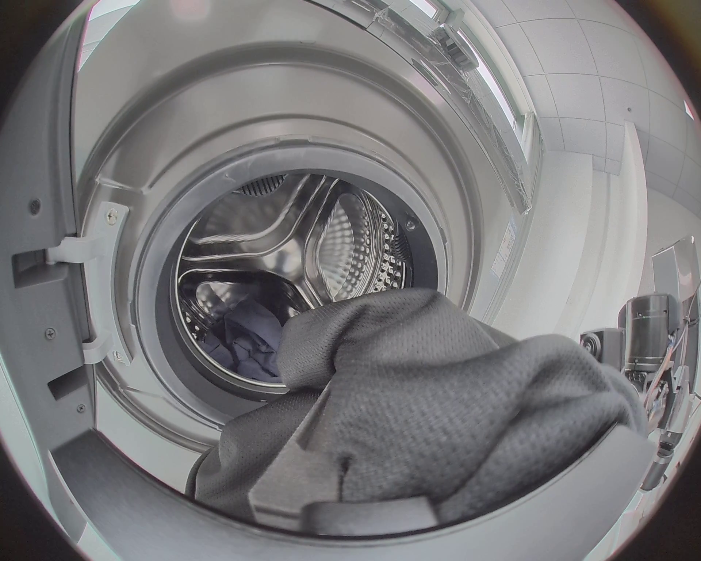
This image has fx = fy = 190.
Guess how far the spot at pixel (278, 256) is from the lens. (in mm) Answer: 388 millimetres
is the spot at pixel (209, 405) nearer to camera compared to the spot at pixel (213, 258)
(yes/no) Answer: Yes
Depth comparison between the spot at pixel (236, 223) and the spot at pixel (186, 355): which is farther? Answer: The spot at pixel (236, 223)
